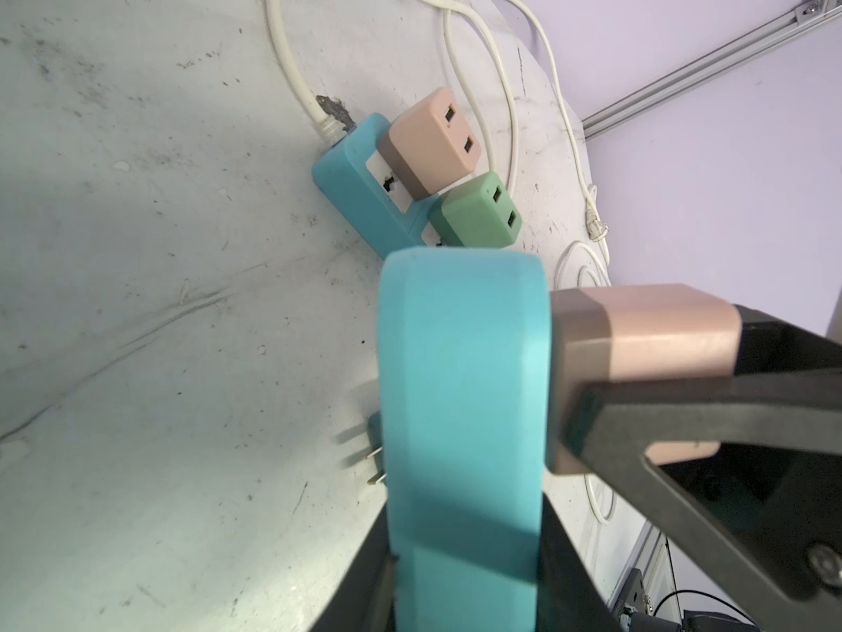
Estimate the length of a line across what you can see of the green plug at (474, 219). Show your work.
True span ≈ 5.0 cm
Edge pixels: (442, 237), (512, 200)
Span in the image = √((512 − 442)² + (237 − 200)²) = 79 px
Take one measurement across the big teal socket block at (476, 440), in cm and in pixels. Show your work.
True span ≈ 3.0 cm
Edge pixels: (382, 440), (545, 440)
Span in the image = 545 − 382 = 163 px
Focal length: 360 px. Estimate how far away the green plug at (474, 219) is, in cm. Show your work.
Distance from the camera = focal length × true span ÷ span in the image = 360 × 5.0 ÷ 79 = 22.8 cm
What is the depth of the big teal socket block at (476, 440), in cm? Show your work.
Distance from the camera = focal length × true span ÷ span in the image = 360 × 3.0 ÷ 163 = 6.6 cm
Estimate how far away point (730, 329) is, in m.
0.081
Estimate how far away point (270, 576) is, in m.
0.152
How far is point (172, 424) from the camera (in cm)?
13.6
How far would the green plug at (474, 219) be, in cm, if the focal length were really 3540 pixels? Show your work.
Distance from the camera = focal length × true span ÷ span in the image = 3540 × 5.0 ÷ 79 = 224.1 cm
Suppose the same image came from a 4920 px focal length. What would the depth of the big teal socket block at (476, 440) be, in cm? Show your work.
Distance from the camera = focal length × true span ÷ span in the image = 4920 × 3.0 ÷ 163 = 90.6 cm
